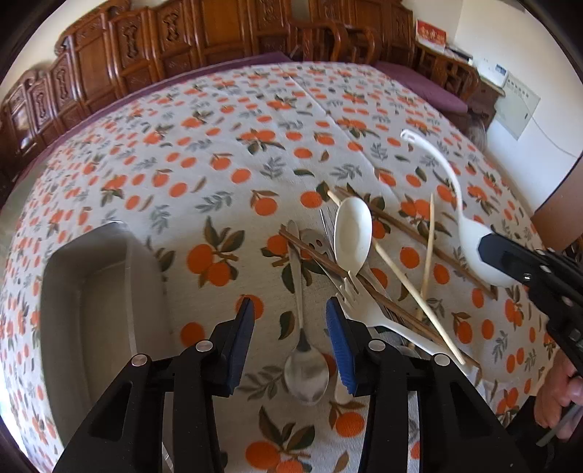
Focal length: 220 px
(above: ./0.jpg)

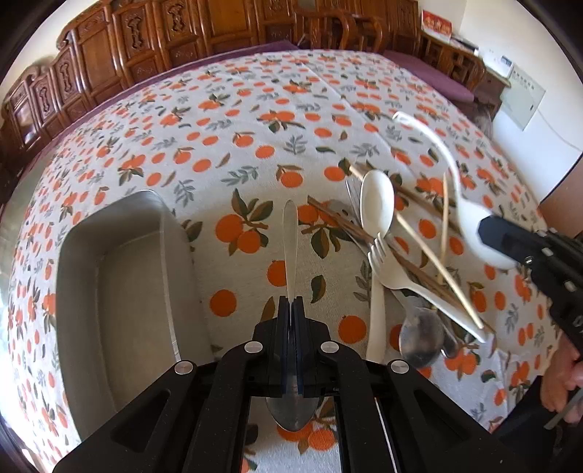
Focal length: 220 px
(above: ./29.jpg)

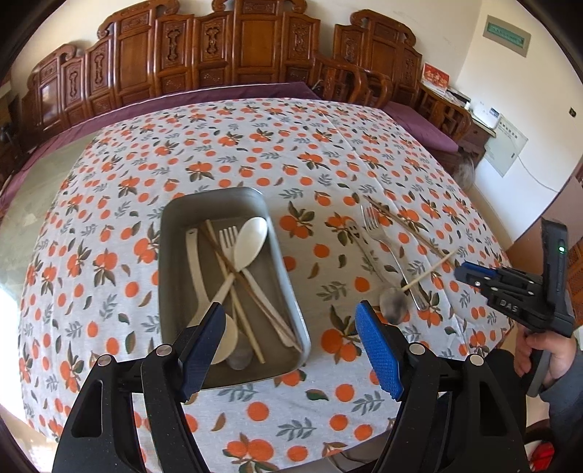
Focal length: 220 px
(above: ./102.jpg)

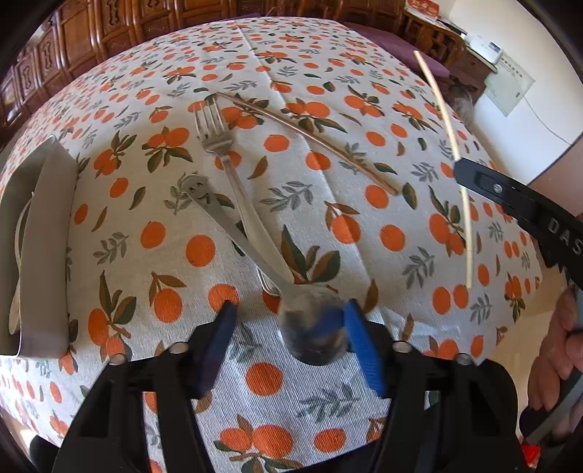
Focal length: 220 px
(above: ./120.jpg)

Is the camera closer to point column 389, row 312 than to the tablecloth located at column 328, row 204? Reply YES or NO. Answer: YES
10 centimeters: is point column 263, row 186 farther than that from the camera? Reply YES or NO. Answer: YES
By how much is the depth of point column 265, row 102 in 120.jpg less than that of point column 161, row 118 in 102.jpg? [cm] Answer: 27.7
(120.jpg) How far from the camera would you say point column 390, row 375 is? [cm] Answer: 6.4
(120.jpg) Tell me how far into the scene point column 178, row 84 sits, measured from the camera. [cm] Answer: 20.1
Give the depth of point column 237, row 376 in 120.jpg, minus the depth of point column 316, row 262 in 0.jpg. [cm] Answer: -6.6
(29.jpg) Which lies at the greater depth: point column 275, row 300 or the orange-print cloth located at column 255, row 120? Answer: orange-print cloth located at column 255, row 120
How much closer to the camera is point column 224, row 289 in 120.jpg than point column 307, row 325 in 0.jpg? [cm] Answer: 2.5
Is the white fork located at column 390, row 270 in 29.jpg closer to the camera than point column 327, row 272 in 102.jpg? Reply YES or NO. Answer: YES
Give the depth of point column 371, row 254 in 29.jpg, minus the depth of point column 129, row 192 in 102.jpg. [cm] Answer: -13.7
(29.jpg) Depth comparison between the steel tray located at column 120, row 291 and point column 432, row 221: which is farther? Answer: point column 432, row 221
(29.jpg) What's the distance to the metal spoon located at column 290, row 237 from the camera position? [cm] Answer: 17.7
